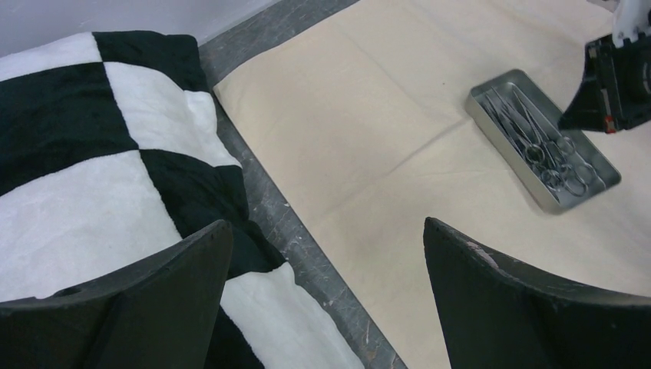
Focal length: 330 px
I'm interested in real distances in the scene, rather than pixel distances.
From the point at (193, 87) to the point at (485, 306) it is 19.0 in.
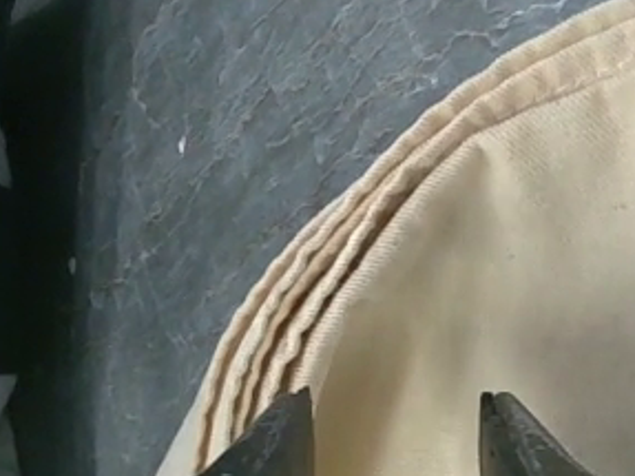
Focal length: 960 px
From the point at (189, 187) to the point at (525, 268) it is 5.3 in.
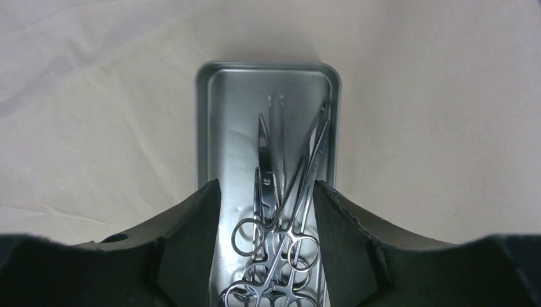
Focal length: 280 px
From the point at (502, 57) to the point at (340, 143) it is 4.5 in.
